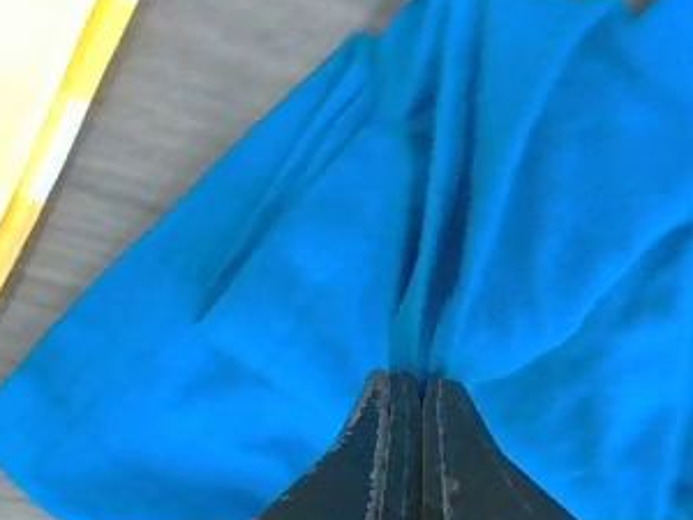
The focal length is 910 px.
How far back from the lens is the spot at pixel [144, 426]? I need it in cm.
23.1 centimeters, roughly.
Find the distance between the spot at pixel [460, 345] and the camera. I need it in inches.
The depth is 9.0 inches.
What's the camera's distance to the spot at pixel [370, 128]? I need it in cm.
I'd say 23.3 centimeters.
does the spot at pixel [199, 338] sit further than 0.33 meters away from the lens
No
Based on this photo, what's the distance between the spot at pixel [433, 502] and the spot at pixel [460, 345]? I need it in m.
I'd say 0.138 meters.
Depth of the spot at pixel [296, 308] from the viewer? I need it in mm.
The depth is 228 millimeters.
